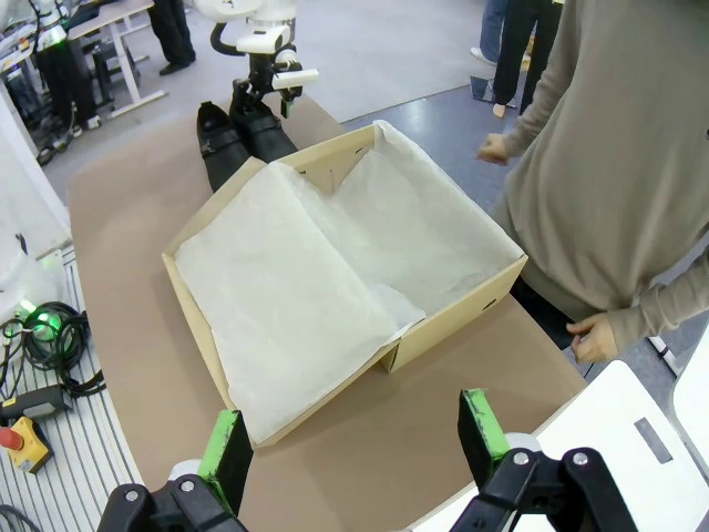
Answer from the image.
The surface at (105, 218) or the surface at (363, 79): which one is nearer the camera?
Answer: surface at (105, 218)
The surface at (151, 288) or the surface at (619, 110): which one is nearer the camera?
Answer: surface at (619, 110)
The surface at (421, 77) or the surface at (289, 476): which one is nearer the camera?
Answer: surface at (289, 476)
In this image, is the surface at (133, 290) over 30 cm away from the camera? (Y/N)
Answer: Y
